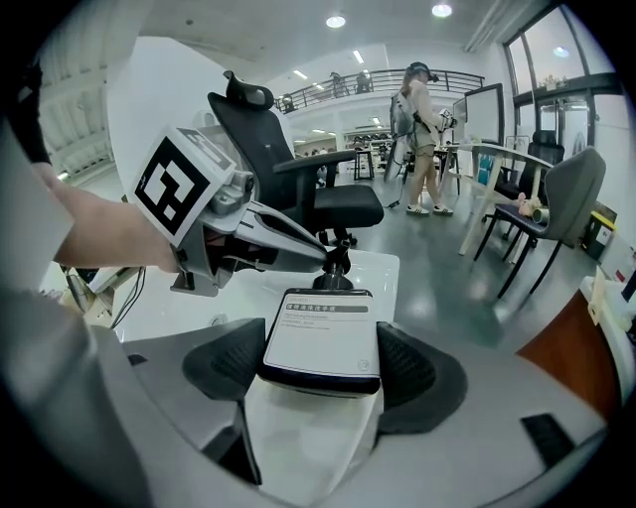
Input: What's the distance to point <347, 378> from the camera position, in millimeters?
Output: About 63mm.
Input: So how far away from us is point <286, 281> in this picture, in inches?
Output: About 9.3in.
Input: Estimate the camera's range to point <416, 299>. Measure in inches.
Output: About 26.0in.
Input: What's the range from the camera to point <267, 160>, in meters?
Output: About 0.587m.
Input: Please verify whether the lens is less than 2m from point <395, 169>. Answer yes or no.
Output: Yes.
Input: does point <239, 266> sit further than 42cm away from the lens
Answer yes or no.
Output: No.
